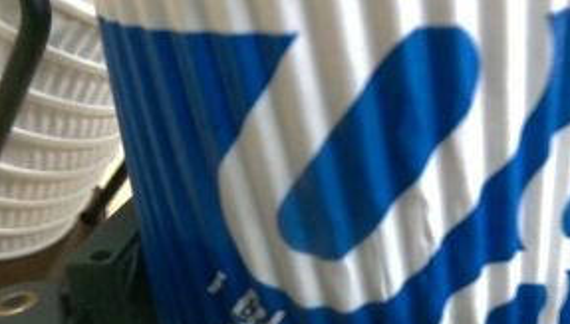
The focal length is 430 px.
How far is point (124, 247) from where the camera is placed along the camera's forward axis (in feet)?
0.234

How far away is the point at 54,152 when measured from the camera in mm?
145

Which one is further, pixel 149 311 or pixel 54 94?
pixel 54 94

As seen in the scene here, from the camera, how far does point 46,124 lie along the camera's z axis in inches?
5.37

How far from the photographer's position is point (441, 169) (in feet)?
0.147

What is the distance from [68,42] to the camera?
0.122 metres

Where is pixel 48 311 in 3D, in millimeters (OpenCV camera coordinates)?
(-34, 21, 63)

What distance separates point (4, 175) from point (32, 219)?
2.6cm

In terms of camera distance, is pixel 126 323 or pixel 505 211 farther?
pixel 126 323

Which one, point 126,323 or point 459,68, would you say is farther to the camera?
point 126,323

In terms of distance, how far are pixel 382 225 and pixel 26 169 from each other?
0.135 metres

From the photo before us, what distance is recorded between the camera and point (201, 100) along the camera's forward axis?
0.047 meters

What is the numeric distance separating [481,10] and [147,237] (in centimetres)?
5.1

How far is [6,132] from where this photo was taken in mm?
122

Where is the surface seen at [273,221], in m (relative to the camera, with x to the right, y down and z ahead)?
(-0.001, 0.007, 0.050)

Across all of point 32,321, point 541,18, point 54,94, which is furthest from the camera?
point 54,94

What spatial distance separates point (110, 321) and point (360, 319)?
0.042 m

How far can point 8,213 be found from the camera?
0.154 m

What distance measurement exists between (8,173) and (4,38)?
0.045m

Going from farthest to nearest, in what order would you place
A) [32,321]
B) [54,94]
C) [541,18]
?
[54,94], [32,321], [541,18]

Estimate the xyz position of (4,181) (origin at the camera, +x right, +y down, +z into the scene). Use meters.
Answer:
(-0.090, 0.007, 0.144)

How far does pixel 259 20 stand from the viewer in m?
0.042
